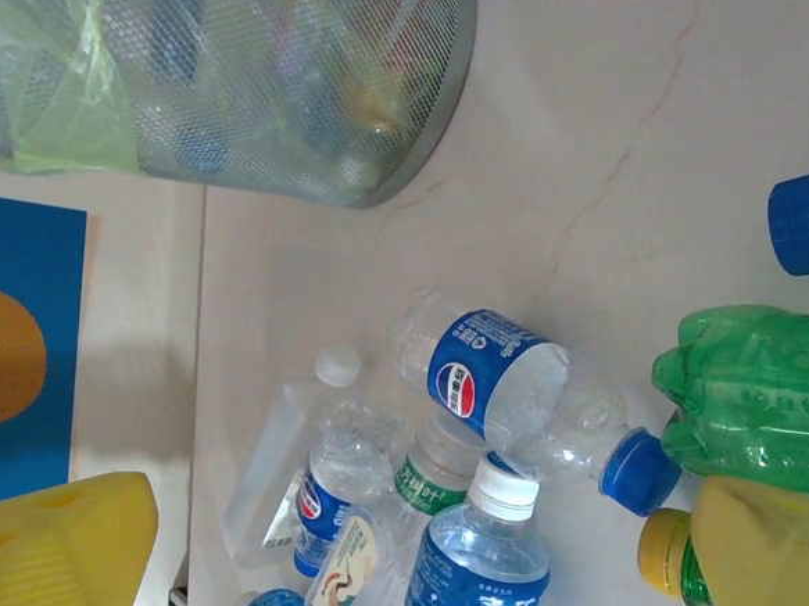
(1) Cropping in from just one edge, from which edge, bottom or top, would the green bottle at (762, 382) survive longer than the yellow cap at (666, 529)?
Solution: bottom
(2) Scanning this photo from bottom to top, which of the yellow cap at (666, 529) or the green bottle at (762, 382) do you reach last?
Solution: the green bottle
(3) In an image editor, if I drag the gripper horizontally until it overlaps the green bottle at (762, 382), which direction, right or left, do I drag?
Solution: right
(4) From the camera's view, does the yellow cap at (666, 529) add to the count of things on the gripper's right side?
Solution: yes
